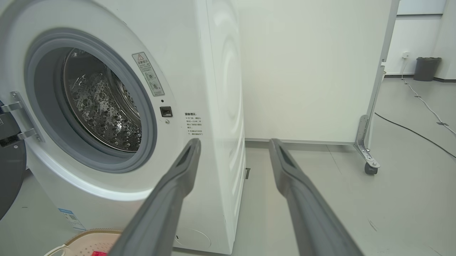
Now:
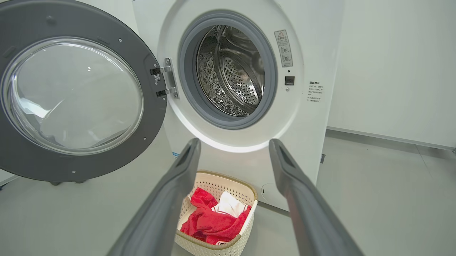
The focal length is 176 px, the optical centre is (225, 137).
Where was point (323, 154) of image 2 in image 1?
[248, 168]
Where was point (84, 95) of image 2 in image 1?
out of view
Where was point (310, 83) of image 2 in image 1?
[185, 115]
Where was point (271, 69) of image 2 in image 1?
[141, 100]
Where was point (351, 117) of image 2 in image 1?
[267, 128]
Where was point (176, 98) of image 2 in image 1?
[41, 141]
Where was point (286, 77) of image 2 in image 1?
[162, 108]
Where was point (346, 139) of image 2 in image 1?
[268, 149]
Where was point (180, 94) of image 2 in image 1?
[44, 135]
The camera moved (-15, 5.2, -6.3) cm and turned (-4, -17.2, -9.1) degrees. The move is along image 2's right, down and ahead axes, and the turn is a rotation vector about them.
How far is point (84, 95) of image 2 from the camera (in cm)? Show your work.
In image 1: out of view, so can't triangulate
Depth ≈ 42.8 cm
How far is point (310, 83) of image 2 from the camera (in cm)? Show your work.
In image 1: (185, 115)
Lens distortion: small
Corrected for the turn = (185, 115) rotated by (4, 17.2, 9.1) degrees = (243, 101)
Parallax in x = 243 - 310 = -67 px
Pixels from centre = 243 - 225 = 18 px
Depth = (focal length × move right - pixels from centre × move ahead) / parallax = (176 × (-15) - 18 × (-6.3)) / (-67) = (-2640 - (-113.4)) / (-67) = -2526.6 / (-67) = 37.7 cm
